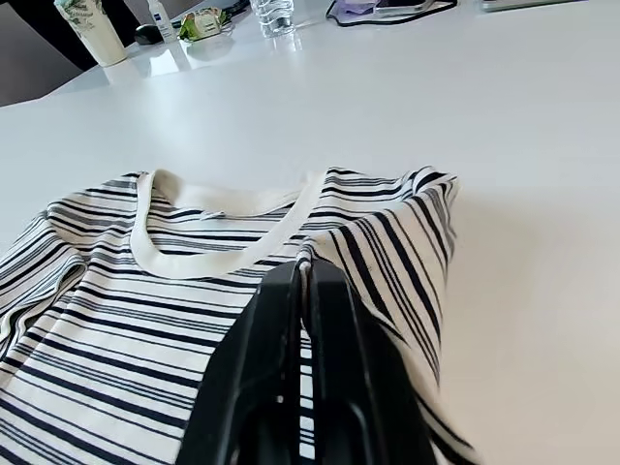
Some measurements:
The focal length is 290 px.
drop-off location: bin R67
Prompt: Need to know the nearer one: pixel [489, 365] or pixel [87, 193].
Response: Pixel [489, 365]

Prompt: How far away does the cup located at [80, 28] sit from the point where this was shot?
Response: Approximately 649 millimetres

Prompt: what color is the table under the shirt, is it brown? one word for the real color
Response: White

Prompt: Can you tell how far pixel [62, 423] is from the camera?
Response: Approximately 146 millimetres

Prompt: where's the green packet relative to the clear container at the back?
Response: The green packet is to the left of the clear container on the table.

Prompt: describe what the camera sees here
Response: A black gripper is pinching part of a striped shirt that is spread out on a white table, with a few small items along the far edge.

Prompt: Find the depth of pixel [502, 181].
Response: Approximately 206 millimetres

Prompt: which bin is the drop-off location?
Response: Bin R67

